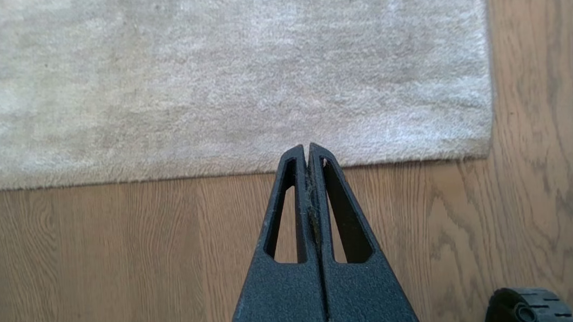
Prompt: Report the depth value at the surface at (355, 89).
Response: roughly 587 millimeters

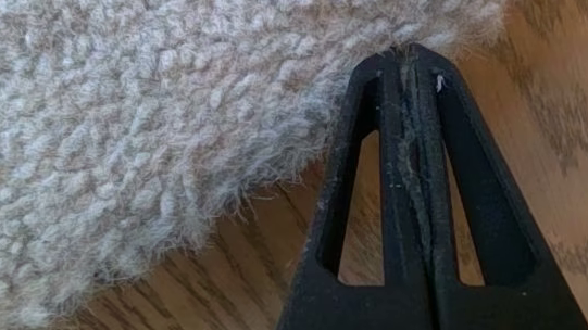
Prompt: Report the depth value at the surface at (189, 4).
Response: roughly 123 millimeters

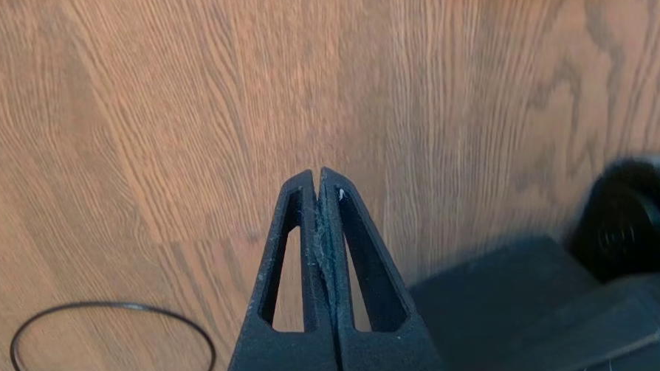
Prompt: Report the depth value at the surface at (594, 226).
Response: roughly 505 millimeters

